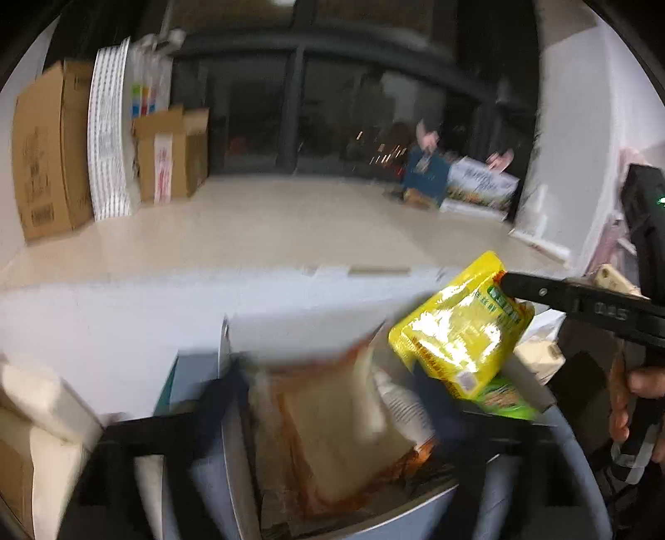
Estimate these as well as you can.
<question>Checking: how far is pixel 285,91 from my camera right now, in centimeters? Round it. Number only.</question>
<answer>57</answer>
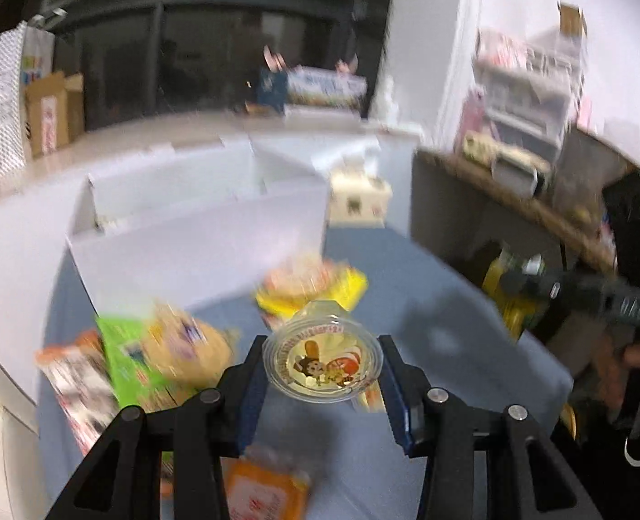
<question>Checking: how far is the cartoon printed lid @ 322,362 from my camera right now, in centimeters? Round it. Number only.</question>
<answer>11</answer>
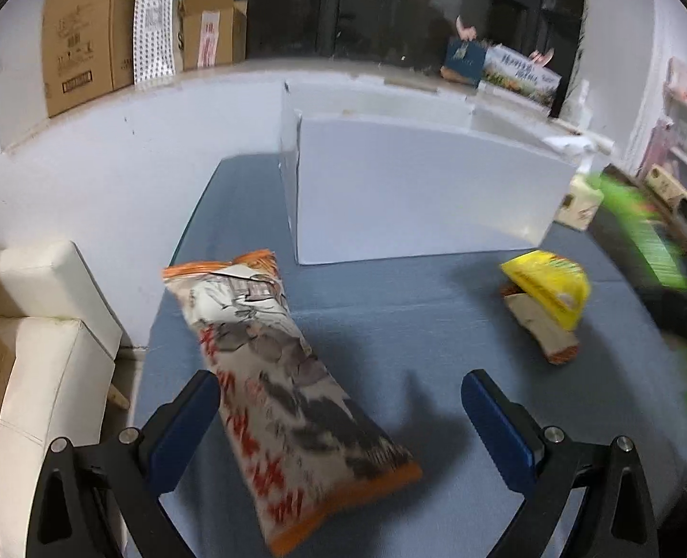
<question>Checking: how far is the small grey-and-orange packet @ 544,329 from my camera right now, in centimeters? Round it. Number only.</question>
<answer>19</answer>
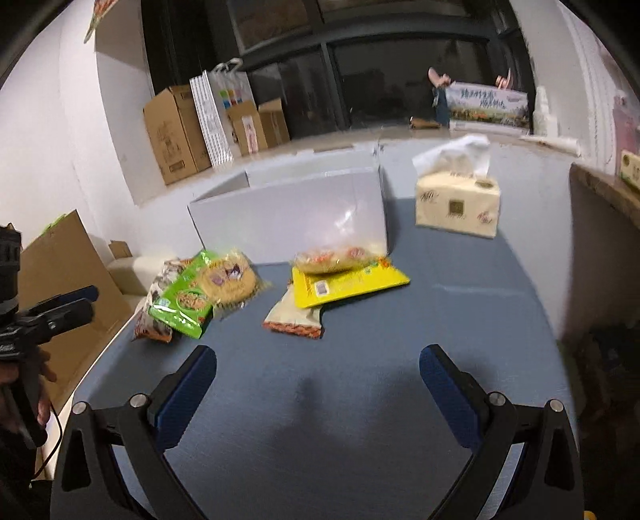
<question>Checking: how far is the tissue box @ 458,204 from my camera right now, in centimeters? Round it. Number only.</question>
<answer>30</answer>
